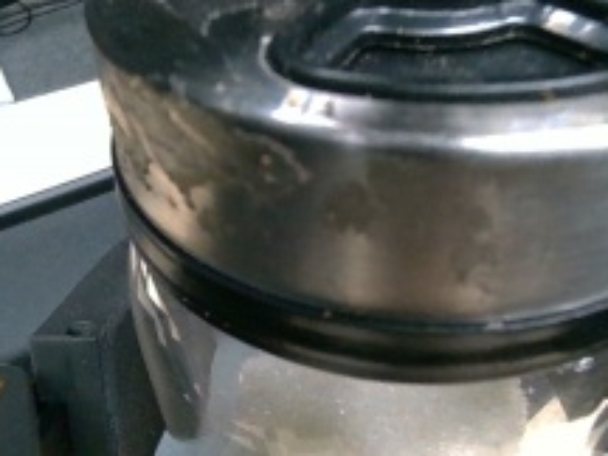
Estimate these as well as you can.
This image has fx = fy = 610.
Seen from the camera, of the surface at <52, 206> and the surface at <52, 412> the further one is the surface at <52, 206>.
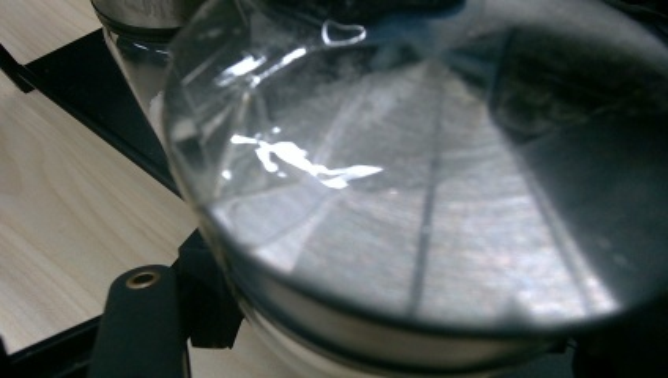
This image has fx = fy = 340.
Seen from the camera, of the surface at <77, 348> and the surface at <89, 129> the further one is the surface at <89, 129>.
